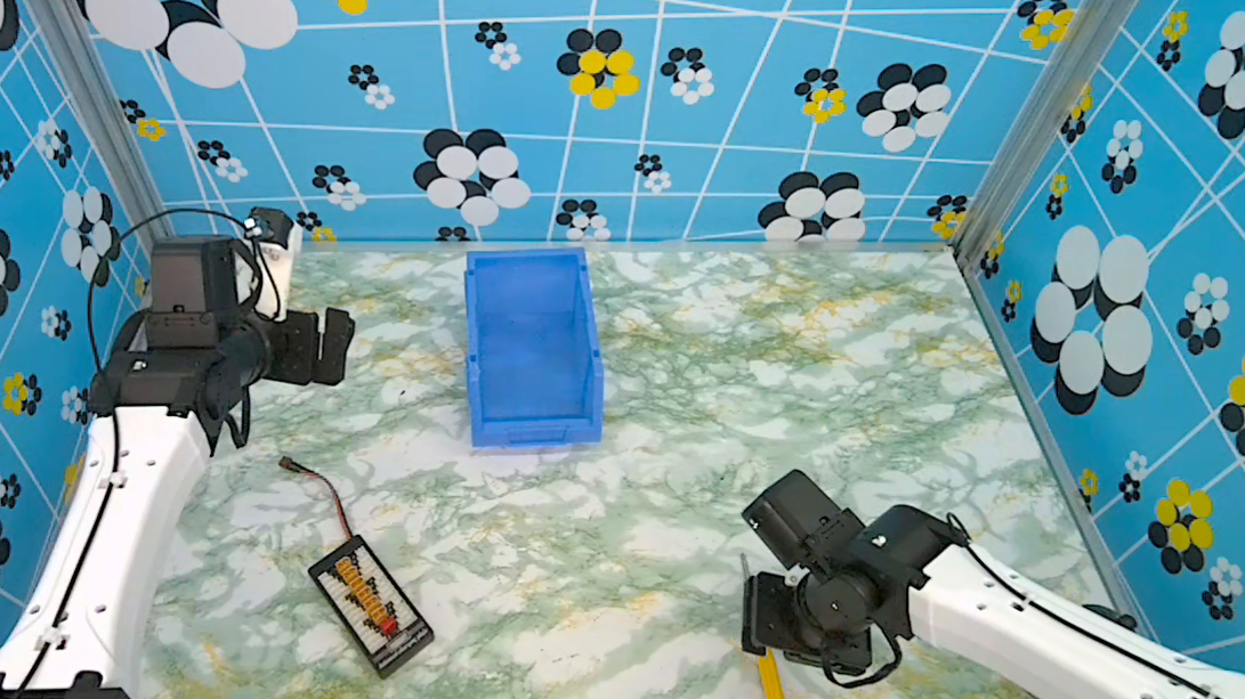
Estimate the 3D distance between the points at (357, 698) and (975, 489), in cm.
72.7
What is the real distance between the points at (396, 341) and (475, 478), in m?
0.23
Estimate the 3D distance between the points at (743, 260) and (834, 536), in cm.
61.7
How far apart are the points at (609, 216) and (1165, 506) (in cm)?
73.5
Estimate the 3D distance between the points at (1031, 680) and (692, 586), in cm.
41.3
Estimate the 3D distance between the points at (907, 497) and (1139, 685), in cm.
52.2
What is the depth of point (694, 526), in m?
0.95
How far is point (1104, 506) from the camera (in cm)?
97.7
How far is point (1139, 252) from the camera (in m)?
0.92
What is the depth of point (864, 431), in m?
1.03
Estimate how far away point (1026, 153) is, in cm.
109.7
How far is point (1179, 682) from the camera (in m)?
0.46
